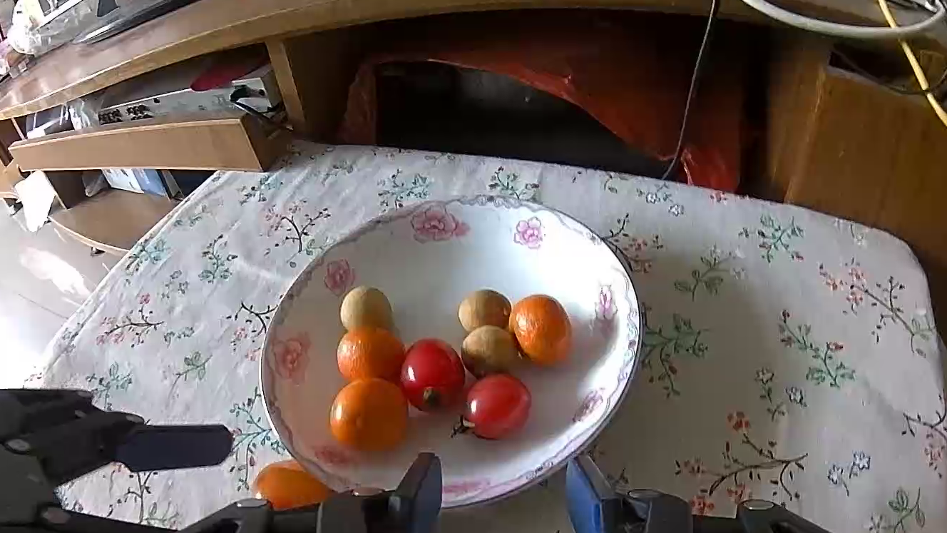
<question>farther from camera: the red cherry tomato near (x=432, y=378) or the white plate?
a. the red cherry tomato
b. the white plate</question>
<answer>b</answer>
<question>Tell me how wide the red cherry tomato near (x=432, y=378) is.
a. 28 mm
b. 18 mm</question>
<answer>a</answer>
